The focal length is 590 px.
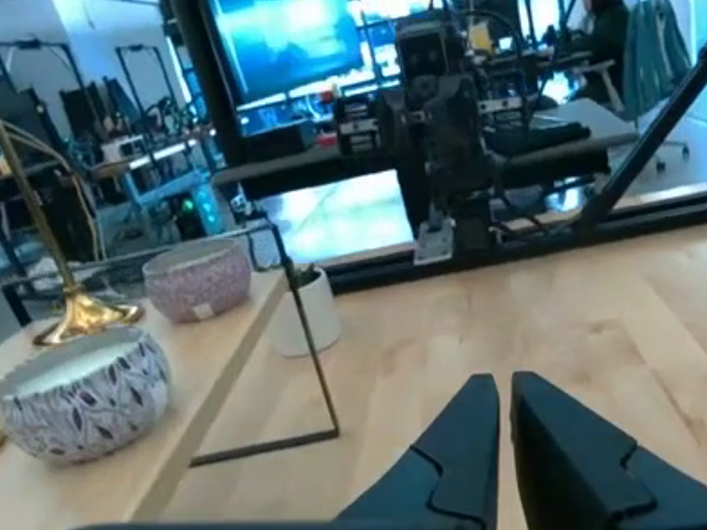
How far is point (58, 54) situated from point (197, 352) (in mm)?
5117

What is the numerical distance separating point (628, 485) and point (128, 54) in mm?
5478

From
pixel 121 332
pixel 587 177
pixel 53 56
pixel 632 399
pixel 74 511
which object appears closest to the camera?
pixel 74 511

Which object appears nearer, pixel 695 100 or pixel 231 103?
pixel 695 100

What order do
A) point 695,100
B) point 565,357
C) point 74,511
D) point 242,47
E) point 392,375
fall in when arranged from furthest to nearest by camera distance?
1. point 242,47
2. point 695,100
3. point 392,375
4. point 565,357
5. point 74,511

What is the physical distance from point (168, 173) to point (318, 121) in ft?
14.173

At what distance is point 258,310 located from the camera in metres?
0.365

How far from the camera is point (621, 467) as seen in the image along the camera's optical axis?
63mm

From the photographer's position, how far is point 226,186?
1.168 m

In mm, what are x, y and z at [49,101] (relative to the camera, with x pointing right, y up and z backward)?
(-2188, 1186, -4690)

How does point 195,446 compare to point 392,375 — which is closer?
point 195,446

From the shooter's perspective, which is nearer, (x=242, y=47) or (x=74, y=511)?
(x=74, y=511)

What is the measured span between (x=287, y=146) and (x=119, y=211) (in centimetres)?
404.9

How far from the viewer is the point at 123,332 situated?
0.278 metres

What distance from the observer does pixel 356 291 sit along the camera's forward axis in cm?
77.8

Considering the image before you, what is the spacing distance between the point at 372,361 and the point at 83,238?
4488 millimetres

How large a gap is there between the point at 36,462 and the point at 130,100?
520.7cm

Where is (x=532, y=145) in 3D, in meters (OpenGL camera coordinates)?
(0.318, 0.212, -1.008)

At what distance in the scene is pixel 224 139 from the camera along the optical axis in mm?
1125

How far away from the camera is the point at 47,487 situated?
23.6 centimetres

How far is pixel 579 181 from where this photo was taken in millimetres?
1021

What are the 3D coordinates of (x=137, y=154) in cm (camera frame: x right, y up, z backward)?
(-169.0, 87.9, -501.4)

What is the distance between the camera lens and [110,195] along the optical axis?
4818 millimetres
